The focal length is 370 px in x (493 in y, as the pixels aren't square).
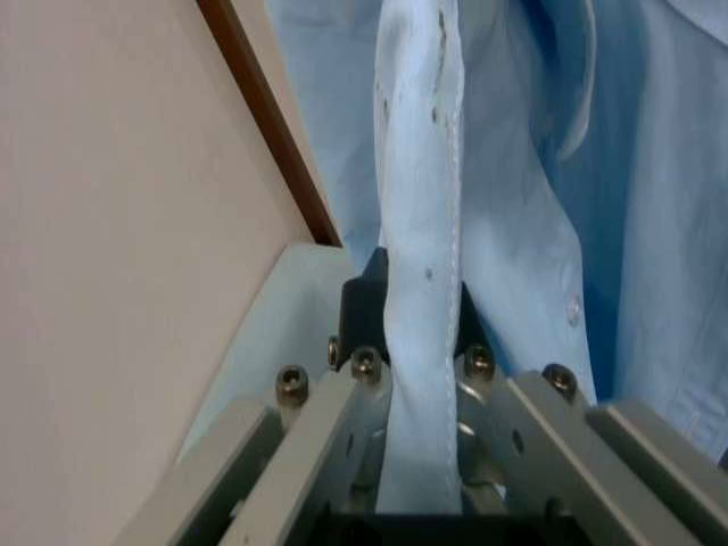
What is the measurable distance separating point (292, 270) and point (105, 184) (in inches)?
13.03

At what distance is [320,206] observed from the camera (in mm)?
814

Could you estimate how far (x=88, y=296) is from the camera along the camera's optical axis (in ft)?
1.636

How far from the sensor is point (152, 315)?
0.571 m

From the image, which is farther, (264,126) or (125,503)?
(264,126)

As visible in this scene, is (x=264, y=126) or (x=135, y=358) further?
(x=264, y=126)

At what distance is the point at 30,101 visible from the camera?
0.458 meters

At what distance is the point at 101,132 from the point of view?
525 millimetres

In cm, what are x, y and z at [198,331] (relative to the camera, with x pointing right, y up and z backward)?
(-27.9, -7.3, -63.7)

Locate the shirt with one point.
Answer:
[421, 171]

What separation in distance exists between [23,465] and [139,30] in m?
0.481

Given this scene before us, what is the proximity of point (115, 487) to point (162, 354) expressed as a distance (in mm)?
148

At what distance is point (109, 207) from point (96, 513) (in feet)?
1.027

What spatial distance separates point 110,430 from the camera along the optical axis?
0.512m

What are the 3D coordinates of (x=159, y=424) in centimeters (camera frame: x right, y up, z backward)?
(-31.0, -17.3, -56.9)

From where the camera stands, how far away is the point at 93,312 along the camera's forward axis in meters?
0.503

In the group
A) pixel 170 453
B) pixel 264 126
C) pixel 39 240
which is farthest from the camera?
pixel 264 126

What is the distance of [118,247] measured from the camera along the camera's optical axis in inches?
21.06
